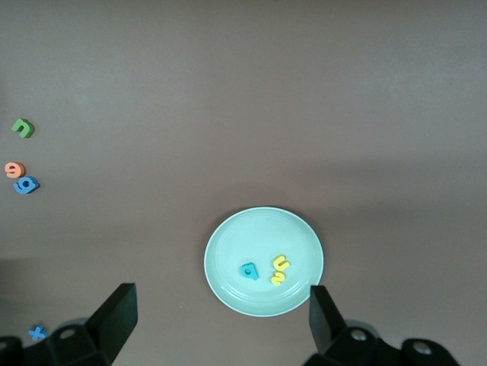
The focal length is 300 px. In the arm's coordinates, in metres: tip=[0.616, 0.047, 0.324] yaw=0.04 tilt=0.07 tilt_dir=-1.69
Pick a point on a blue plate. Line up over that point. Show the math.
Blue plate: pixel (256, 235)
Where the gripper would land: (238, 184)
Error right in the image ≈ 0.028 m
Error up in the image ≈ -0.087 m
Image right, in the arm's axes = (cos(yaw), sin(yaw)) = (cos(0.04), sin(0.04)) = (0.999, 0.040)
Image up, in the arm's axes = (-sin(yaw), cos(yaw)) = (-0.040, 0.999)
Move = error right · image right + error up · image up = 0.028 · (0.999, 0.040) + (-0.087) · (-0.040, 0.999) = (0.031, -0.086) m
New position = tip + move = (0.616, 0.047) + (0.031, -0.086) = (0.647, -0.039) m
Length of the move = √(0.031² + (-0.086)²) = 0.091 m
Lined up before moving (within 0.02 m)? 0.091 ≥ 0.02, so no
